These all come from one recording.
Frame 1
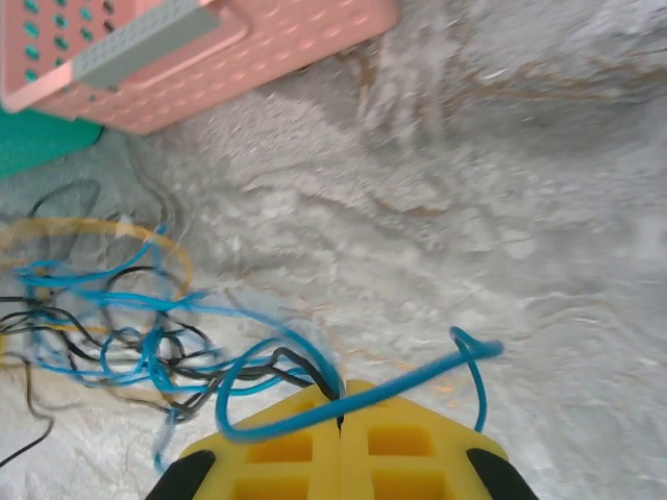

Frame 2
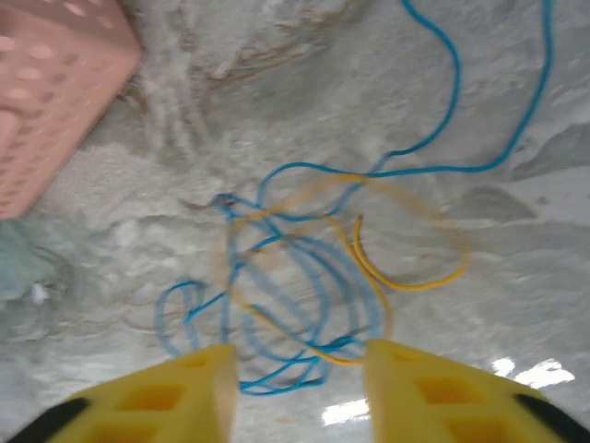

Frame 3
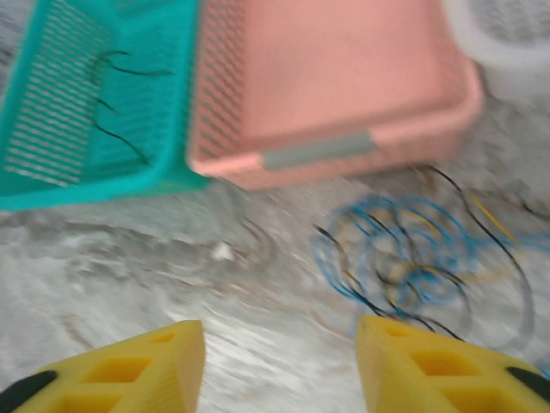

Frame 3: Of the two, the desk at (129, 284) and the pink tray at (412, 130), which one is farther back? the desk
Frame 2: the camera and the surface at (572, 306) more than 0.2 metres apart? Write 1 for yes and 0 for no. 0
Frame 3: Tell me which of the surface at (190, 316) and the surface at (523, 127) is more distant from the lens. the surface at (190, 316)
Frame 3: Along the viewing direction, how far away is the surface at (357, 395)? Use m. approximately 0.251 metres
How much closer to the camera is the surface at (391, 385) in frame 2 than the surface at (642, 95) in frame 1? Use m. 0.087 metres
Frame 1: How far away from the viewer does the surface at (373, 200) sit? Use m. approximately 0.203 metres
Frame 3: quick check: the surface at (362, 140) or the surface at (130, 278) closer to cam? the surface at (362, 140)
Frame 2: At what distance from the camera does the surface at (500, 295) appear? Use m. approximately 0.136 metres
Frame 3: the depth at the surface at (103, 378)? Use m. approximately 0.069 metres
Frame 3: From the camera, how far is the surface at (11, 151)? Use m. approximately 0.374 metres
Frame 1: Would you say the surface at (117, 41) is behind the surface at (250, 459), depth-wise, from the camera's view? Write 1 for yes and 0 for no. 1
